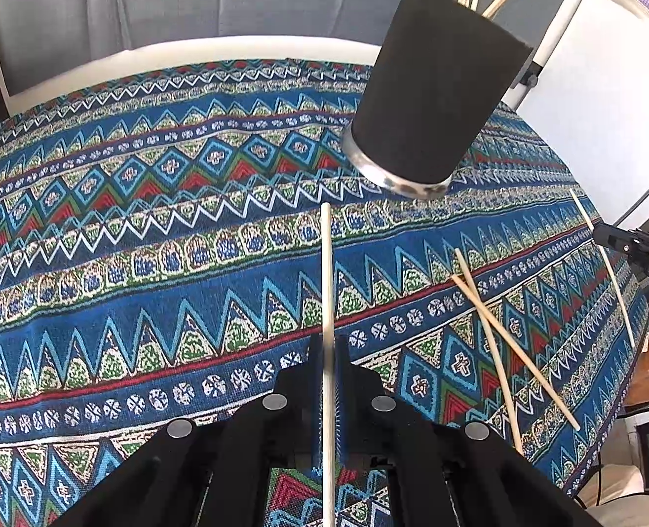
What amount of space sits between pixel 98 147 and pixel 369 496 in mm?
329

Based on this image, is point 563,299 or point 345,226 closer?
point 345,226

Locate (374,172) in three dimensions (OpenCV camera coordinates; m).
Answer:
(0.043, -0.077, 0.248)

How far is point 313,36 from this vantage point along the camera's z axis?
16.43 inches

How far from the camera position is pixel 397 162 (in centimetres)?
23.4

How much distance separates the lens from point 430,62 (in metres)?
0.16

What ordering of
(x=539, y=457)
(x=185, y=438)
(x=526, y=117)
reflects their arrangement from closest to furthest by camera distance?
(x=185, y=438) → (x=539, y=457) → (x=526, y=117)

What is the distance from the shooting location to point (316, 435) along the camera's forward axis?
70 mm

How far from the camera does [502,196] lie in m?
0.30

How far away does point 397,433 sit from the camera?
0.215 feet

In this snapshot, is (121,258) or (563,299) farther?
(563,299)

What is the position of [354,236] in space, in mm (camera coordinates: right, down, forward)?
(21, -19, 212)

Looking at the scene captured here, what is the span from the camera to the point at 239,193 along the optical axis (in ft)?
0.68

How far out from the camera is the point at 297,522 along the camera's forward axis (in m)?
0.11

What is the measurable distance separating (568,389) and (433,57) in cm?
28.7

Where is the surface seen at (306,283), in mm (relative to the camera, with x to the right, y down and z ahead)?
(-11, 12, 183)

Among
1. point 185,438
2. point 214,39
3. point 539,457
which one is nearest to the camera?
point 185,438

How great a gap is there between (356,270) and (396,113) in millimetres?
122

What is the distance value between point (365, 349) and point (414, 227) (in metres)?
0.11

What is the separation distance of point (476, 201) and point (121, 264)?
0.30m

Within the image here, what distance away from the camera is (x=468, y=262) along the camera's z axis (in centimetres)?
22.7

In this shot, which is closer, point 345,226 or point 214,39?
point 345,226

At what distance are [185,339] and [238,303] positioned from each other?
0.04m
